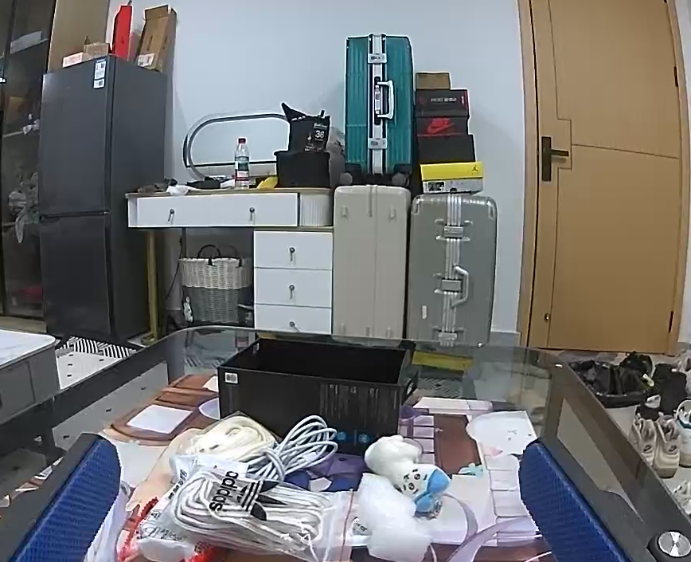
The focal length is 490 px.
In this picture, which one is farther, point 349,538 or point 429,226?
point 429,226

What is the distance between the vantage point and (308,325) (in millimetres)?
2050

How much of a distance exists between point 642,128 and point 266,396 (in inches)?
96.06

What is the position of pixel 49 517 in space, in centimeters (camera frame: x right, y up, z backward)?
(-5.5, -4.4, -7.2)

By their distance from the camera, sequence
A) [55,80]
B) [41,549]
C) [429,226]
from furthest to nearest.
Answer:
[55,80], [429,226], [41,549]

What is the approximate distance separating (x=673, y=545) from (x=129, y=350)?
2.354 m

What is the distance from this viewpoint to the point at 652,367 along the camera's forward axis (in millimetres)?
1782

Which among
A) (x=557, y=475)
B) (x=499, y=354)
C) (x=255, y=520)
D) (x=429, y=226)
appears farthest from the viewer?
(x=429, y=226)

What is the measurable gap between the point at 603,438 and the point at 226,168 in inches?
89.90

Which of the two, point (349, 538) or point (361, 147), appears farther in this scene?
point (361, 147)

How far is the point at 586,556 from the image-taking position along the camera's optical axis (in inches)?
2.92

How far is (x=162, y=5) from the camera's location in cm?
239.3

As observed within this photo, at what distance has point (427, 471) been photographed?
0.347 m

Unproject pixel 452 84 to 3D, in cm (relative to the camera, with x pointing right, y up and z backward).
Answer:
(53.1, 96.2, -223.3)

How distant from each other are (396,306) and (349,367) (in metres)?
1.445

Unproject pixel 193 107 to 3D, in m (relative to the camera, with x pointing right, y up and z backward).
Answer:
(-0.827, 0.964, -2.487)

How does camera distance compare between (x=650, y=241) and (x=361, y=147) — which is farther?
(x=650, y=241)

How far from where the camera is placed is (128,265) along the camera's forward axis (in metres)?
2.228

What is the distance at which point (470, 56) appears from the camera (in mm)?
2192

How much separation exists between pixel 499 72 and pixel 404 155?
0.783 meters

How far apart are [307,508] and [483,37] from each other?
242.8 centimetres

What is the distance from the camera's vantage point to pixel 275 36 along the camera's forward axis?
2351mm

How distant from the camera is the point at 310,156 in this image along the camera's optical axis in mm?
1997
